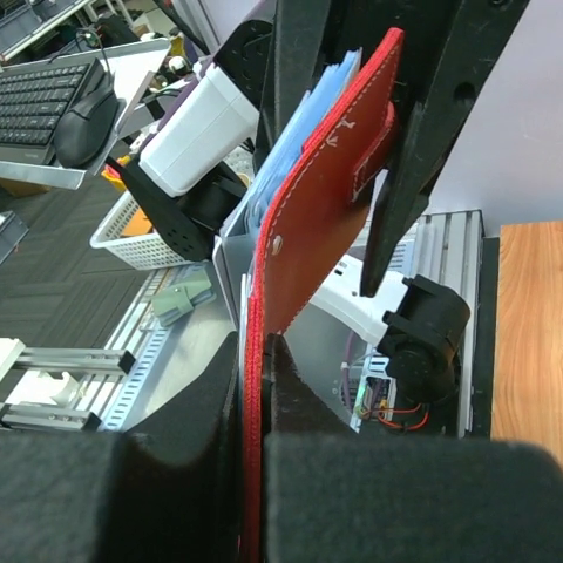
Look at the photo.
the red cover seen at (313,223) horizontal side vs hand: right
fingertips to the red cover seen at (313,223) along approach axis: 2.7 centimetres
